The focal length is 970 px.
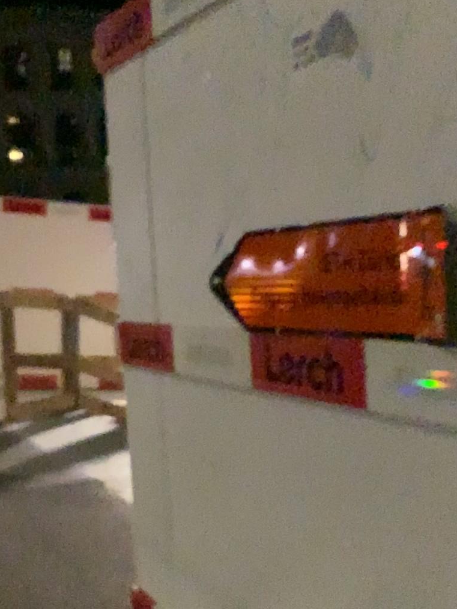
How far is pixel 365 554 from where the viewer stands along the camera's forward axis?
2.10 meters

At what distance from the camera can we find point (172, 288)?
115 inches

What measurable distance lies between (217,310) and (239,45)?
27.8 inches

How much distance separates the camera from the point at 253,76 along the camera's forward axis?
236 centimetres

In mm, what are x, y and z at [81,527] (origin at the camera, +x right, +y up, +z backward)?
(-714, -1086, -4647)

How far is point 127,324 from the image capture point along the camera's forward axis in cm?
334

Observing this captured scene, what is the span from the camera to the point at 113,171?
10.9ft

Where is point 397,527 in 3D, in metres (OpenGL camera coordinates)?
(0.35, -0.46, -1.99)

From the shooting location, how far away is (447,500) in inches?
72.4

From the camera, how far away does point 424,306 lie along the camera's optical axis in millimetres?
1818

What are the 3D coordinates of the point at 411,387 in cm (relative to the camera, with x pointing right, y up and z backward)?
(35, -16, -191)

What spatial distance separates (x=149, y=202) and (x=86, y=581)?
172 centimetres

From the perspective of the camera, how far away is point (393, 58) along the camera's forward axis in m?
1.88

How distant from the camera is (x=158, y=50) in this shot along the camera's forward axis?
9.46 feet

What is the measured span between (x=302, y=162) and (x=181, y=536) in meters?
1.37
